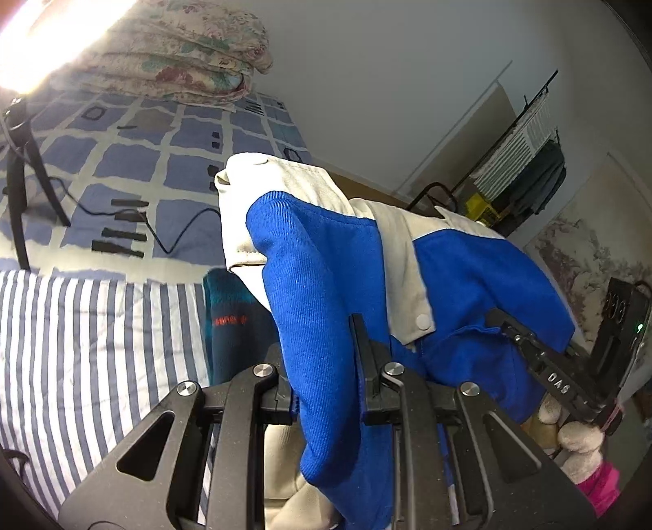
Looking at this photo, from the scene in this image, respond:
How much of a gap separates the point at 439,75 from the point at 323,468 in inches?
65.95

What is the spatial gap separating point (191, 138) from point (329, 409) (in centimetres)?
56.1

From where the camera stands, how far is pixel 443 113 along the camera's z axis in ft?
4.365

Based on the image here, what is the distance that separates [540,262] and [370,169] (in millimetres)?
2304

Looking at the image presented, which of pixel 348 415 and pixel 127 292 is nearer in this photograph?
pixel 348 415

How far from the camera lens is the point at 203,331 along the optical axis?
226 millimetres

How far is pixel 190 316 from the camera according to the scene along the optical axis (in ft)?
0.744

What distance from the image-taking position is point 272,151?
0.585 meters

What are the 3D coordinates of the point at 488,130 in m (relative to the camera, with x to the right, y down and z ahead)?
(1.301, -1.029, 1.522)

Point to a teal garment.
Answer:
[232, 322]

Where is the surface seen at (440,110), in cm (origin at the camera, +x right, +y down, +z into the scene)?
(73.3, -95.7, 130.4)

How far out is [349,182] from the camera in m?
1.524

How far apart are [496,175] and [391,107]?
33.86 inches

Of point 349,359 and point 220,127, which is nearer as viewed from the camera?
point 349,359

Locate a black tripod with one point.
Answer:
[16,173]

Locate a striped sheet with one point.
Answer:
(82,338)

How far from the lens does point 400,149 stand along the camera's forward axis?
1.503m

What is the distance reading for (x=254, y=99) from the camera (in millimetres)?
786

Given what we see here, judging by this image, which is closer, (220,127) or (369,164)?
(220,127)

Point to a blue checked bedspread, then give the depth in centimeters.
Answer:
[135,163], 31.3 centimeters

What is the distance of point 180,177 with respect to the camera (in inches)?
14.10
